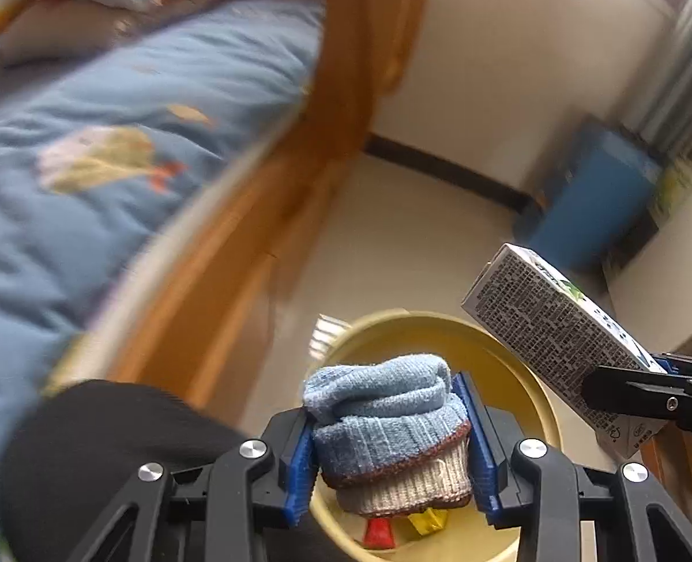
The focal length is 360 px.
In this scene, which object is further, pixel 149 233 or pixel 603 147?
pixel 603 147

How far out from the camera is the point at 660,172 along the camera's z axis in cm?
62.4

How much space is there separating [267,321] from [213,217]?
0.818 ft

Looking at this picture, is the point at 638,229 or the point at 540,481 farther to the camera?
the point at 638,229

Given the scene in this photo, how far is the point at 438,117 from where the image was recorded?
38.24 inches

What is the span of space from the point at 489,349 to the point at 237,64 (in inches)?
19.11

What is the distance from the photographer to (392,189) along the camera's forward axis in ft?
3.325

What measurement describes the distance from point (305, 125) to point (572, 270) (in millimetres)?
915

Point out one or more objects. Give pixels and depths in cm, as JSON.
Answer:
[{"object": "rolled sock", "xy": [391, 434], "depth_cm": 8.0}, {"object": "yellow bin", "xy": [495, 378], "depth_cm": 38.8}]

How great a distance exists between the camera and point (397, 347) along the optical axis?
400 millimetres

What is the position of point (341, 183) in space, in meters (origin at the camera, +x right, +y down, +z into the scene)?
(-0.015, -0.251, 0.894)

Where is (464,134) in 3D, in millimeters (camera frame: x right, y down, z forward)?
(353, -457, 985)

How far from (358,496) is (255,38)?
581 mm

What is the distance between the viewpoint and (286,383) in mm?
586

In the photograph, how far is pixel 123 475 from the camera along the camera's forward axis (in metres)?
0.090

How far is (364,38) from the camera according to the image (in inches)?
14.81

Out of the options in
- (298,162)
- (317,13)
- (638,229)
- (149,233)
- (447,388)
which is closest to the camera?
(447,388)

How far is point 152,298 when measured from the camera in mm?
239
